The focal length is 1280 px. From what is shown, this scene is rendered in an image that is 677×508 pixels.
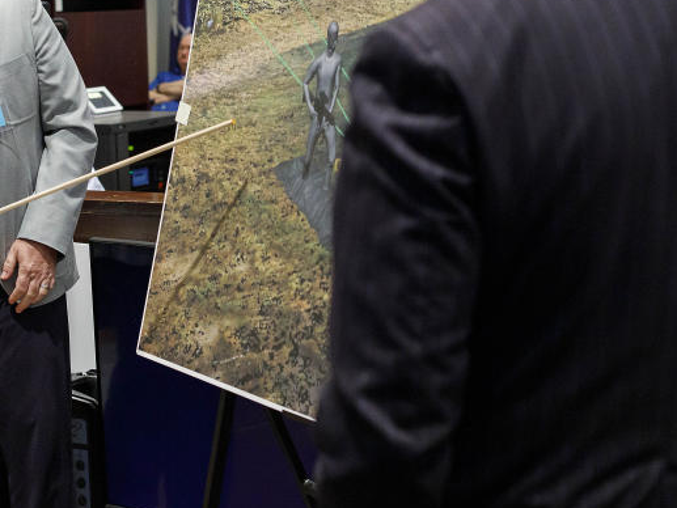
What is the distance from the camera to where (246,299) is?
1831mm

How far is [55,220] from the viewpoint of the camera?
94.6 inches

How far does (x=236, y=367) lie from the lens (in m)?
1.83

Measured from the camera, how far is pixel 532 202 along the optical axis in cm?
93

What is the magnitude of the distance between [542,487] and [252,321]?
34.9 inches

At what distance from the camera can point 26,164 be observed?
2454mm

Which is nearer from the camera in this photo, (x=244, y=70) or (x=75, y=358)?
(x=244, y=70)

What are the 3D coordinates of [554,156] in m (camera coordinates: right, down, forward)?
(0.15, -0.07, 0.92)

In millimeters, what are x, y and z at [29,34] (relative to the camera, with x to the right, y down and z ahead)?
(-608, -432, 2473)

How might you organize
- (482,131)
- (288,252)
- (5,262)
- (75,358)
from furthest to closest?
(75,358), (5,262), (288,252), (482,131)

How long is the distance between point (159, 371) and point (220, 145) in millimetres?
811

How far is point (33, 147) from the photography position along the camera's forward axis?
97.7 inches

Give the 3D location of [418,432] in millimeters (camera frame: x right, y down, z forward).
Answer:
(57, 128, 936)

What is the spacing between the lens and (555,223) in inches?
36.9

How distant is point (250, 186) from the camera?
186 cm

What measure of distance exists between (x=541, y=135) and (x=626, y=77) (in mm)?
83

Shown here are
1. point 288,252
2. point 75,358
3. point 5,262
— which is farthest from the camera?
point 75,358

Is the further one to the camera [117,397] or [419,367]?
[117,397]

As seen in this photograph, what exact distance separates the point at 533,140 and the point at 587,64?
7 centimetres

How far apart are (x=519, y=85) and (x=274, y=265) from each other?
0.93 m

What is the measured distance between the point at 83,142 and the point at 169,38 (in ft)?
23.1

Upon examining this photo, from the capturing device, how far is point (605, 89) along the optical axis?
3.07 ft
